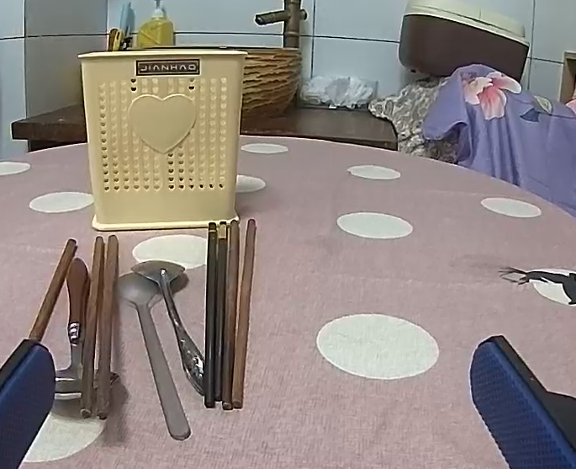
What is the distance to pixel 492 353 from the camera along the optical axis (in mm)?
105

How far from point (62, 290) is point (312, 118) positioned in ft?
2.735

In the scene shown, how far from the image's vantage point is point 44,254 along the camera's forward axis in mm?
387

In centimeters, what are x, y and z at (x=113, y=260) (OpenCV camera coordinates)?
(-12.8, 2.0, 36.7)

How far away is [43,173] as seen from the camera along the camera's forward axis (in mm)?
609

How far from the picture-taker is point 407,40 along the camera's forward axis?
1.093 m

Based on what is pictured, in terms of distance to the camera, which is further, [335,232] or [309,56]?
[309,56]

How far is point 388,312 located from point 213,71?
23.8 cm

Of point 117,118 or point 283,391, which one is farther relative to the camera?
point 117,118

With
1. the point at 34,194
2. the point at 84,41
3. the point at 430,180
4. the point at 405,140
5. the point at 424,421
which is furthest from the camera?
the point at 84,41

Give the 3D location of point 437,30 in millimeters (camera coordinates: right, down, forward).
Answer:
(327, -431, 1018)

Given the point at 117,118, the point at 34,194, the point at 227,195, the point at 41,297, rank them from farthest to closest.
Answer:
1. the point at 34,194
2. the point at 227,195
3. the point at 117,118
4. the point at 41,297

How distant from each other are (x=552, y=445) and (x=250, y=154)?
687 millimetres

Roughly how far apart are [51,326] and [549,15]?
1374mm

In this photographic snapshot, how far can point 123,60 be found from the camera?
0.388m

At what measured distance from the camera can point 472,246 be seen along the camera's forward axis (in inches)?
17.38

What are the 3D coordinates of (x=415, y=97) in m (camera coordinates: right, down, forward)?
(0.286, -0.300, 1.097)

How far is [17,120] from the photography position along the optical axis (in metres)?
0.980

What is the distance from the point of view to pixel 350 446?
21.6cm

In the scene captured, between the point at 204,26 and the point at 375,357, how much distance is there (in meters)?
1.222

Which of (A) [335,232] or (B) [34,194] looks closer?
(A) [335,232]

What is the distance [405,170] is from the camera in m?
0.685

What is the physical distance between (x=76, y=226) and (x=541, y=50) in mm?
1254
